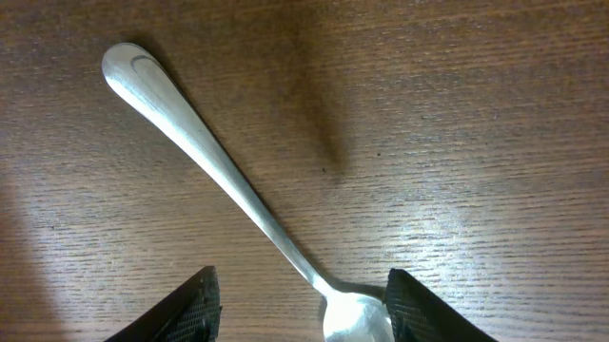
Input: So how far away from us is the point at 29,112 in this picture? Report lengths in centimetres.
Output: I'd say 11.4 centimetres.
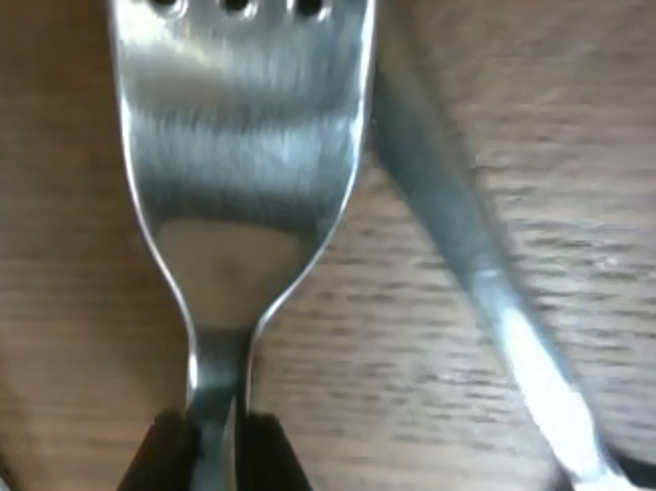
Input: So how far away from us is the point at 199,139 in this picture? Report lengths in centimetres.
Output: I'd say 7.3 centimetres.
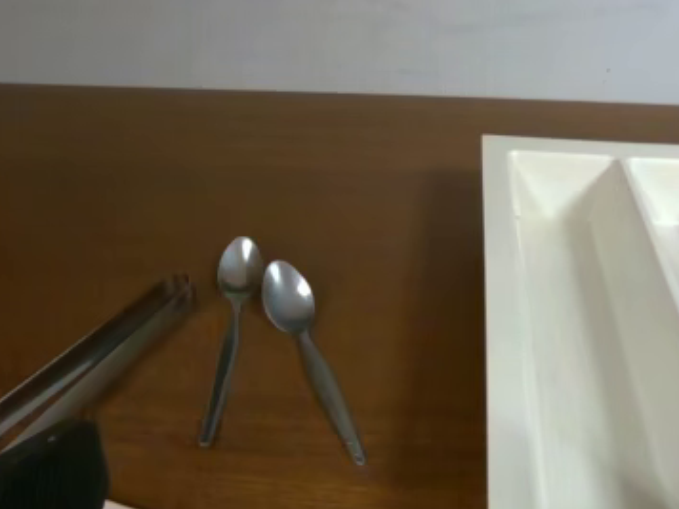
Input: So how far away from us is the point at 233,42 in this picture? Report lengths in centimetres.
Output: I'd say 61.9 centimetres.
